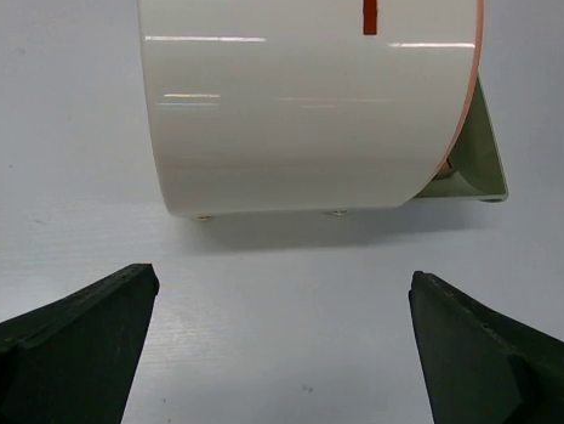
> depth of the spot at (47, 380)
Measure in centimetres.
8.6
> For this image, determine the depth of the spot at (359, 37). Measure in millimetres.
231
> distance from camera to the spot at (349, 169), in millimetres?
279
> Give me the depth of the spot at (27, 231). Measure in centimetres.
40.3
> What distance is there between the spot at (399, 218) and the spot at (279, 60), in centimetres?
27.2
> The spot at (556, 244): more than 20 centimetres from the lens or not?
Yep
